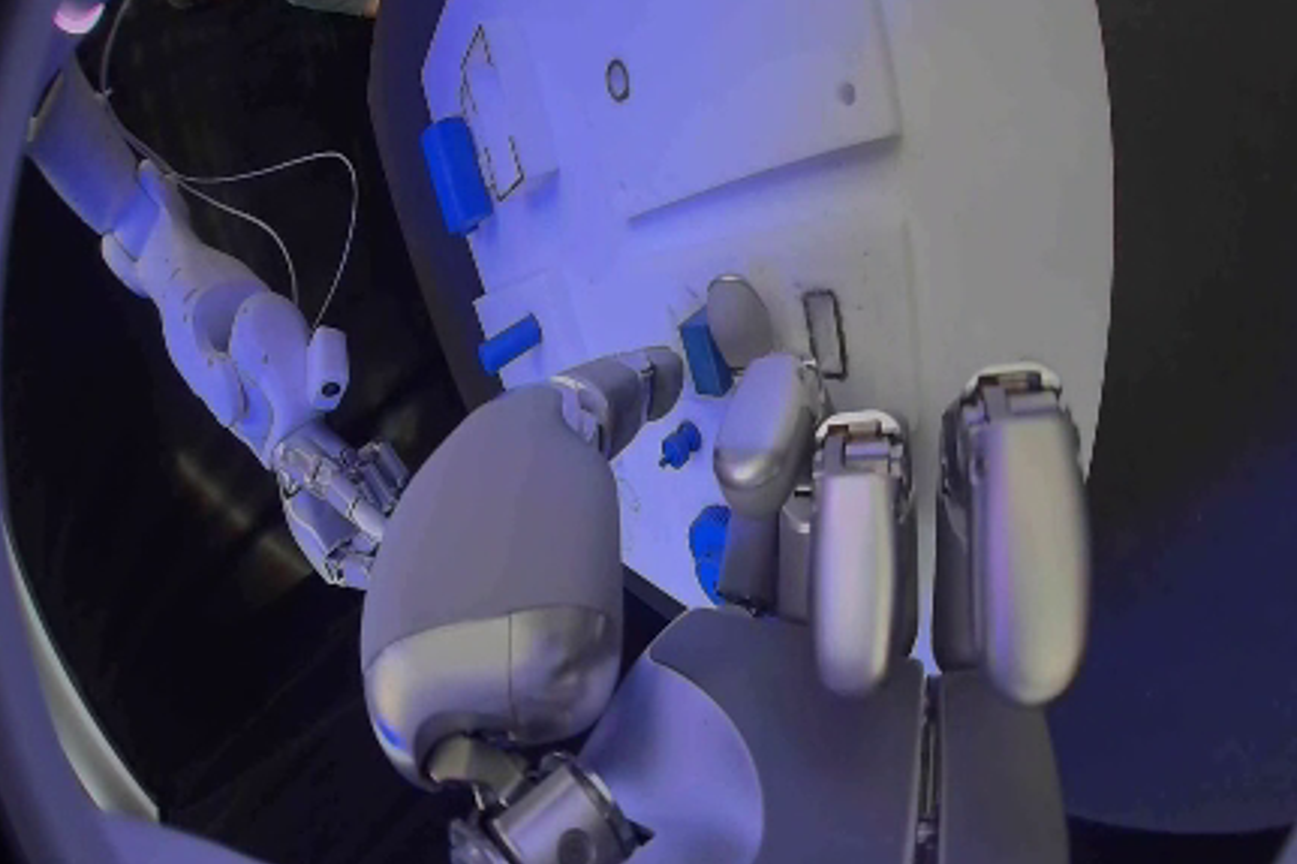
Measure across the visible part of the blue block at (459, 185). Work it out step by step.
Real span ~ 6.2 cm
Endpoints: (441, 122), (473, 229)
Apparent span = sqrt((473 - 441)**2 + (229 - 122)**2) = 112 px
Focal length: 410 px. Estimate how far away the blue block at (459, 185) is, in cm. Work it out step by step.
Depth = focal length * real span / apparent span = 410 * 6.2 / 112 = 22.7 cm
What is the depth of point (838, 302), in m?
0.12
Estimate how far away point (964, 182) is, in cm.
8.4
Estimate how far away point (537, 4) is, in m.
0.15
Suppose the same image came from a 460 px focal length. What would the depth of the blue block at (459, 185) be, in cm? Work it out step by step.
Depth = focal length * real span / apparent span = 460 * 6.2 / 112 = 25.5 cm
